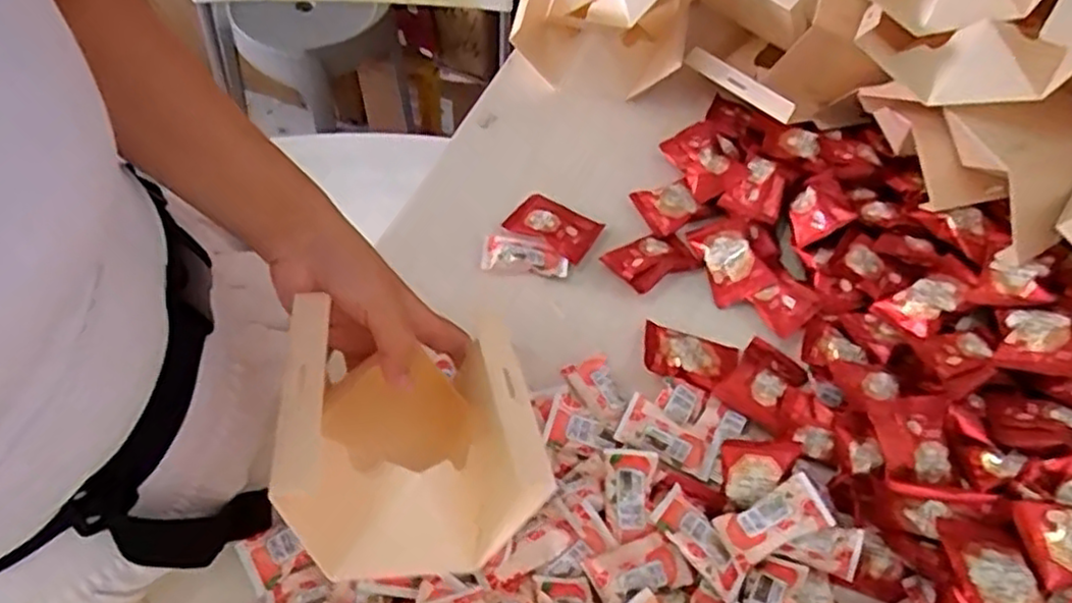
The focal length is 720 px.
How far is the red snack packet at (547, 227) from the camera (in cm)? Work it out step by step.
Edge pixels: (516, 207), (591, 246)
Physical size ≈ 7.6 cm
Size in the image = √((591 - 516)² + (246 - 207)²) = 85 px
Distance = focal length × physical size / size in the image = 720 × 7.6 / 85 = 64.4 cm
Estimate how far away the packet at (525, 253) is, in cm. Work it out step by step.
Edge pixels: (482, 252), (569, 262)
Physical size ≈ 7.7 cm
Size in the image = √((569 - 482)² + (262 - 252)²) = 88 px
Distance = focal length × physical size / size in the image = 720 × 7.7 / 88 = 63.0 cm
